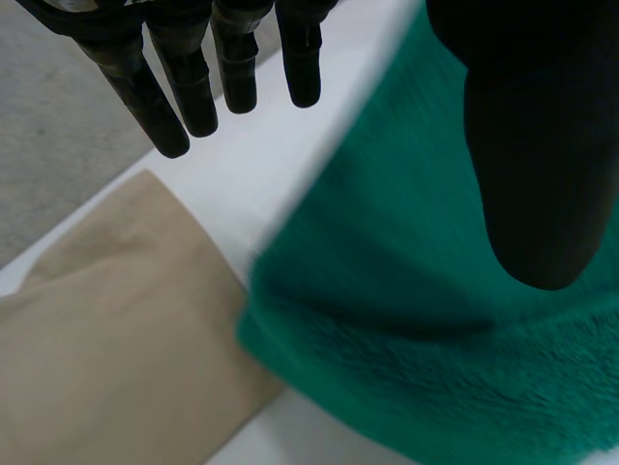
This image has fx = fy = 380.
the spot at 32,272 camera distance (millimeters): 282
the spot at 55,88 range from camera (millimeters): 471
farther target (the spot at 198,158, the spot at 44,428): spot at 198,158
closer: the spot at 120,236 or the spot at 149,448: spot at 149,448
